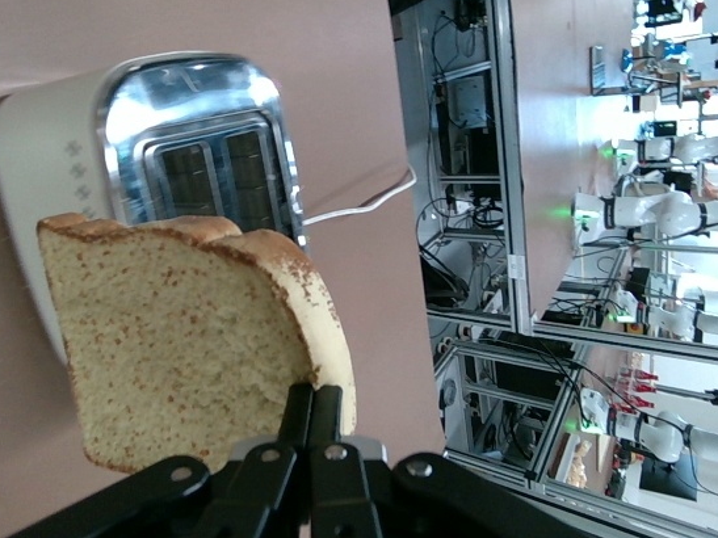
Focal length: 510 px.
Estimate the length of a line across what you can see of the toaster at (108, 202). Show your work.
Physical size ~ 22.4 cm
Endpoints: (11, 235), (288, 143)
Apparent size = sqrt((288 - 11)**2 + (235 - 143)**2) = 292 px
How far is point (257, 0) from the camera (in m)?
0.60
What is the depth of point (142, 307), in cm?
18.1
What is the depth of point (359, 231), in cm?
79.2
